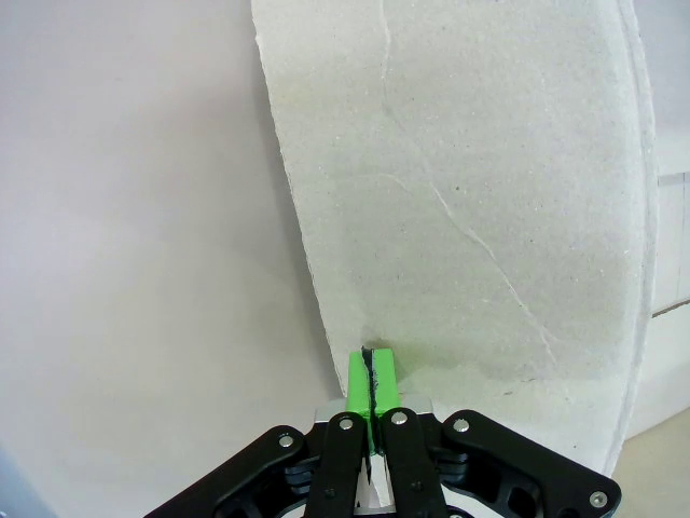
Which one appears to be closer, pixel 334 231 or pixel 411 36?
pixel 411 36

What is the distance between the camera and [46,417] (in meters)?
0.232

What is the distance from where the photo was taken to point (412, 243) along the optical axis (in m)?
0.137

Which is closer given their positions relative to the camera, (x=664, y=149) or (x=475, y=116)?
(x=475, y=116)

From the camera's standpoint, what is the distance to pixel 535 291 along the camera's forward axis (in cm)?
13.2

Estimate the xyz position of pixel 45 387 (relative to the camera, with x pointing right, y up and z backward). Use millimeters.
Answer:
(-223, -93, -221)

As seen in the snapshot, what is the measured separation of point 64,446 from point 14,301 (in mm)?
135

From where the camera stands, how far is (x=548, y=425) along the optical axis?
0.148 metres

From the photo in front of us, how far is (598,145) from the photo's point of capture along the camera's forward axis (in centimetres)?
11.1

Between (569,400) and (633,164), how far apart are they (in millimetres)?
100

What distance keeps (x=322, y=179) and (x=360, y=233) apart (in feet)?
0.077

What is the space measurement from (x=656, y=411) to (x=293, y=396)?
0.963 feet

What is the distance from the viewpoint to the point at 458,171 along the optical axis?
0.125 m

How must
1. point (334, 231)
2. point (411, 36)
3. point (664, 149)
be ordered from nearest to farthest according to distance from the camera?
point (411, 36)
point (334, 231)
point (664, 149)

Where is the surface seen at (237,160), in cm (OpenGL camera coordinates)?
(-4.9, 4.8, -17.4)

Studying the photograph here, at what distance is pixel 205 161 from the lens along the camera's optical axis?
0.571 feet

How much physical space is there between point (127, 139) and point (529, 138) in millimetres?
180

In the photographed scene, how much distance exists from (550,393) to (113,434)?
0.280m

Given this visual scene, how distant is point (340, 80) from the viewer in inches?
4.84

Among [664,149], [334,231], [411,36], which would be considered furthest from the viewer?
[664,149]

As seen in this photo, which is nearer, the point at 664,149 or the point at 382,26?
the point at 382,26

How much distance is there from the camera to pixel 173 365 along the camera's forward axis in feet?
0.692

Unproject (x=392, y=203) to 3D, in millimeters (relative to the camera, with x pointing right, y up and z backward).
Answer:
(17, 21, -134)
